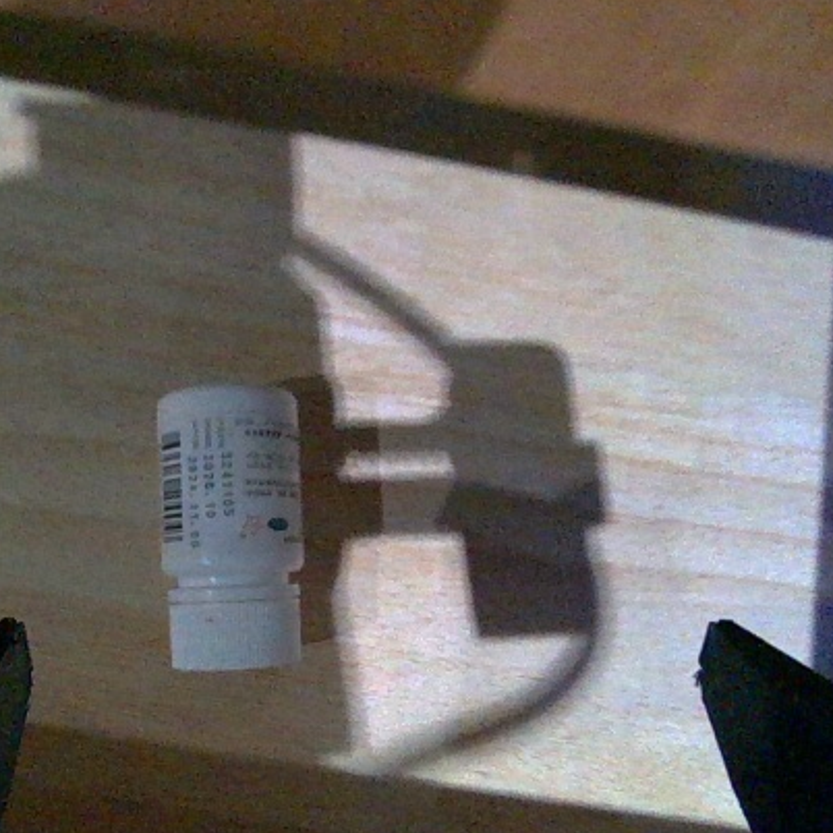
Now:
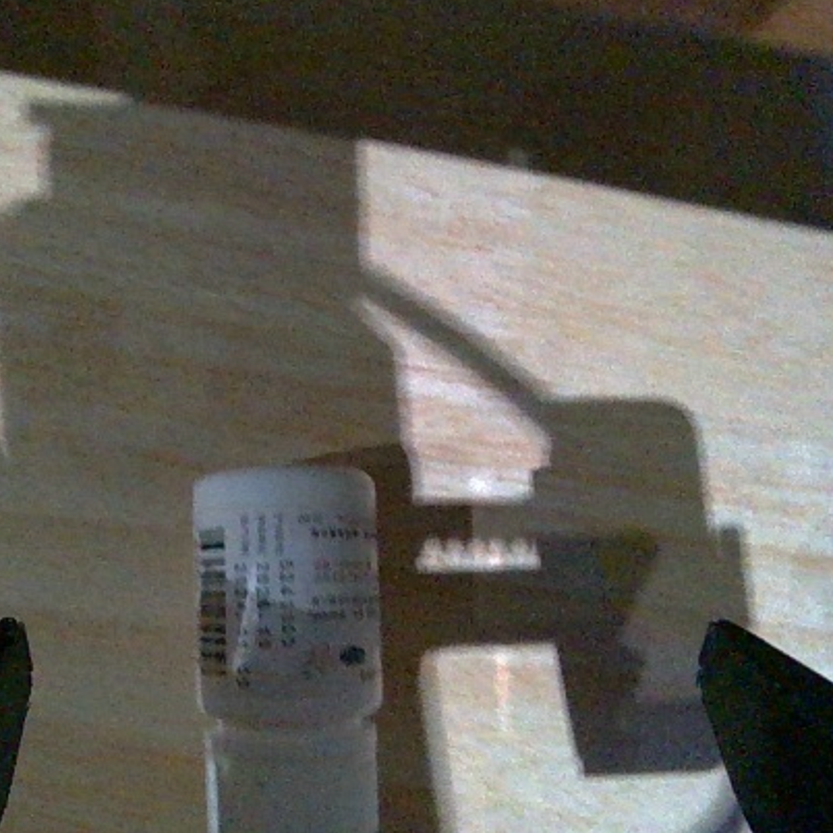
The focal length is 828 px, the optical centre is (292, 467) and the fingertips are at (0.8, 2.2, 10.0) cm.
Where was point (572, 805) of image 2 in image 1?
[458, 653]
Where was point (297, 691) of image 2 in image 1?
[236, 549]
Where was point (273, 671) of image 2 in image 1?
[217, 534]
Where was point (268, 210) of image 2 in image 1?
[214, 189]
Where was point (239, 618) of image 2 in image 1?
[191, 497]
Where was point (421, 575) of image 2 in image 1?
[342, 479]
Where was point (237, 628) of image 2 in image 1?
[190, 505]
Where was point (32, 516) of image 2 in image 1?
[29, 436]
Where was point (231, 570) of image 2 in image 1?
[185, 462]
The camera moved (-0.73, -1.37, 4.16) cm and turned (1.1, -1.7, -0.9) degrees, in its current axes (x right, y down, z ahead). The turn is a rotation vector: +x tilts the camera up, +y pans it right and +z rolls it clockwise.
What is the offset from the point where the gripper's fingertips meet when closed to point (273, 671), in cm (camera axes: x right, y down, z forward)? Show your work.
Same point in image 1: (217, 534)
Lens distortion: small
Without the rotation = (217, 534) rotated by (-1.1, 1.7, 0.9) degrees = (240, 549)
Parallax in y = 549 - 671 = -122 px
Pixels from centre = 549 - 467 = 82 px
Depth = (focal length * move down - pixels from centre * move ahead) / parallax = (828 * (-1.37) - 82 * 4.16) / (-122) = (-1134.36 - 341.12) / (-122) = -1475.48 / (-122) = 12.1 cm
Right of the camera = (x - centre x) * depth / focal length = (273 - 292) * 12.1 / 828 = -0.3 cm
Down from the camera = (y - centre y) * depth / focal length = (671 - 467) * 12.1 / 828 = 3.0 cm
From the fingertips = (right, down, depth) - fingertips = (-0.3, 3.0, 12.1) - (0.8, 2.2, 10.0) = (-1.1, 0.8, 2.1) cm
Between the fingers? maybe
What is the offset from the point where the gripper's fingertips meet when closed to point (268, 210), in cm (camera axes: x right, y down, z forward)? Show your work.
Same point in image 1: (214, 189)
Lens distortion: small
Without the rotation = (214, 189) rotated by (-1.1, 1.7, 0.9) degrees = (243, 206)
Parallax in x = 243 - 268 = -25 px
Pixels from centre = 243 - 292 = -49 px
Depth = (focal length * move right - pixels from centre * move ahead) / parallax = (828 * (-0.73) - (-49) * 4.16) / (-25) = (-604.44 - (-203.84)) / (-25) = -400.6 / (-25) = 16.0 cm
Right of the camera = (x - centre x) * depth / focal length = (268 - 292) * 16.0 / 828 = -0.5 cm
Down from the camera = (y - centre y) * depth / focal length = (210 - 467) * 16.0 / 828 = -5.0 cm
From the fingertips = (right, down, depth) - fingertips = (-0.5, -5.0, 16.0) - (0.8, 2.2, 10.0) = (-1.3, -7.2, 6.0) cm
Between the fingers? no
